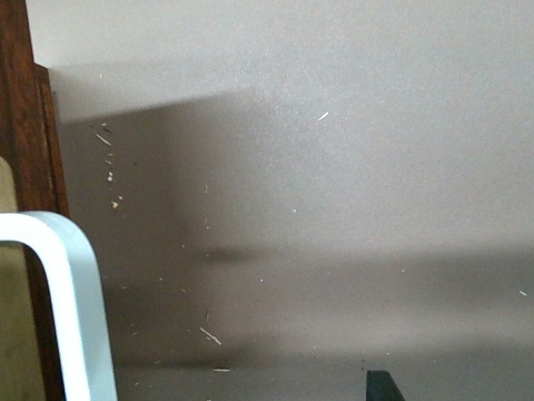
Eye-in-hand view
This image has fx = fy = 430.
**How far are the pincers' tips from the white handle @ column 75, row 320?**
7.7 centimetres

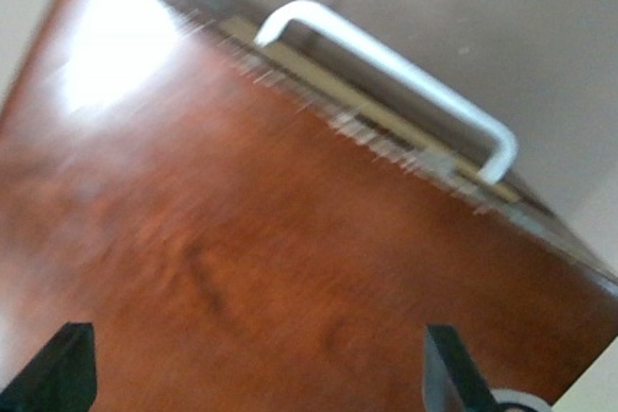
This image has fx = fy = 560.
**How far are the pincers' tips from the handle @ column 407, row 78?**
19.1 centimetres

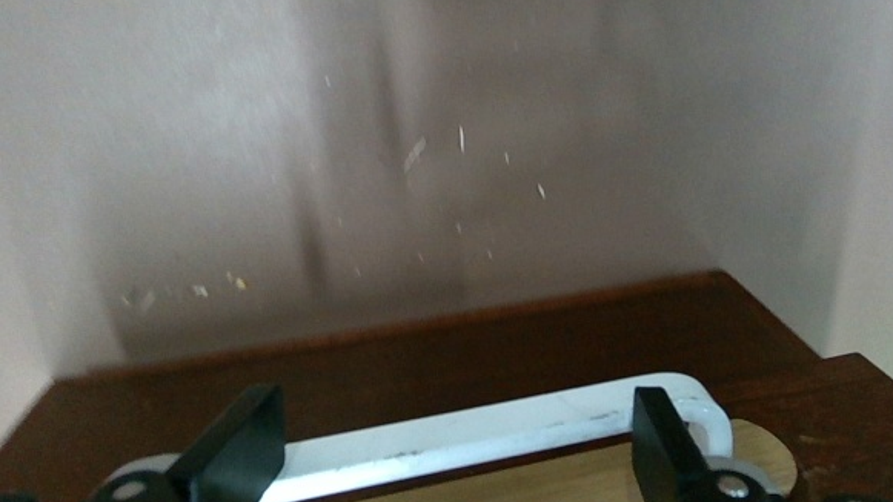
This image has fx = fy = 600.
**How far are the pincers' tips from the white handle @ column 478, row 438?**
1.4 centimetres

